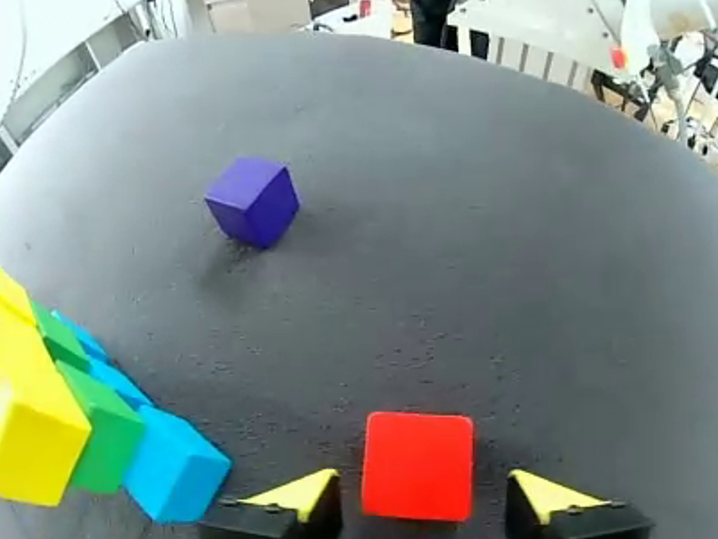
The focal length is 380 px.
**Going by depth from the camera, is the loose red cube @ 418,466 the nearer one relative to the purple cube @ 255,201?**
yep

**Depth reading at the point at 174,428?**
around 0.116 m

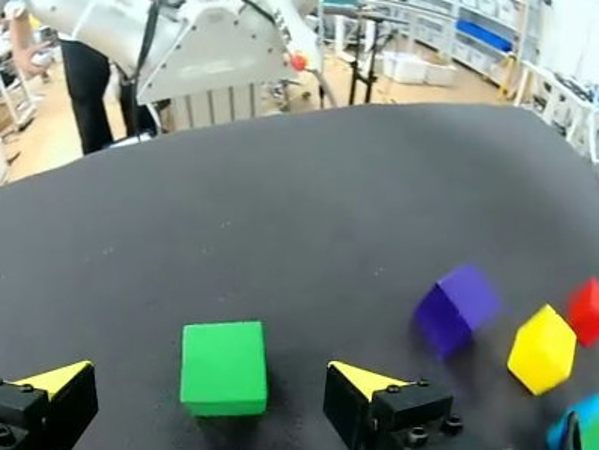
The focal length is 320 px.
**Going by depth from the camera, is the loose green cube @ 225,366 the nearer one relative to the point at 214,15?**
yep

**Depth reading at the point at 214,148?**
around 0.242 m

